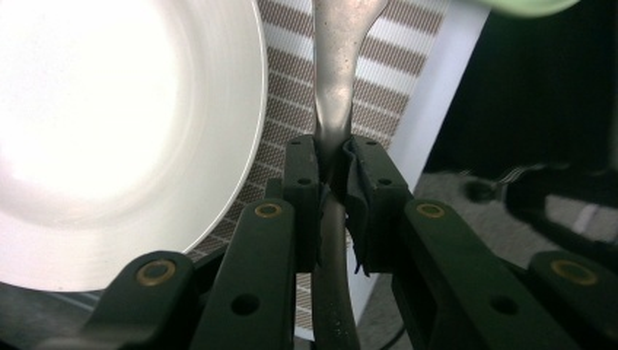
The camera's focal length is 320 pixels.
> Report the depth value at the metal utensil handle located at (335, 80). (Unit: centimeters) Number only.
9.4
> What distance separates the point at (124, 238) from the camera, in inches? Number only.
6.8
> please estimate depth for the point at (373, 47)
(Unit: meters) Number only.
0.172
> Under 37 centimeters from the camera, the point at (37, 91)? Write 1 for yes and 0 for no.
1
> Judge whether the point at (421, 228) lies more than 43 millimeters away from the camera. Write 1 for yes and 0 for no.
1
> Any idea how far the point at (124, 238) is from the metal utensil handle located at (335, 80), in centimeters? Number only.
14.9
